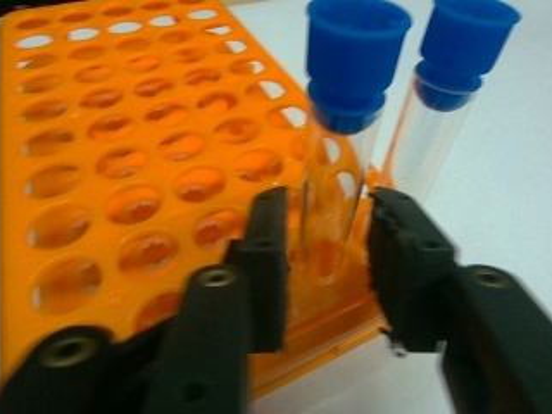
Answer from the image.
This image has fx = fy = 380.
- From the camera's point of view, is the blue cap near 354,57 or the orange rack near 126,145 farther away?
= orange rack
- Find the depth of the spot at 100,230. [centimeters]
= 11.9
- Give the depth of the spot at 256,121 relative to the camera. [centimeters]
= 15.6
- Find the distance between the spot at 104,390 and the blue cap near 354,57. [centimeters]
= 5.9
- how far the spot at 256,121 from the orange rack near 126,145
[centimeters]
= 5.1
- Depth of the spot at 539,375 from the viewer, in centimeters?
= 4.5
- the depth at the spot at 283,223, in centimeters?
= 8.5
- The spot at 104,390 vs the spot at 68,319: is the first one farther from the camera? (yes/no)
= no
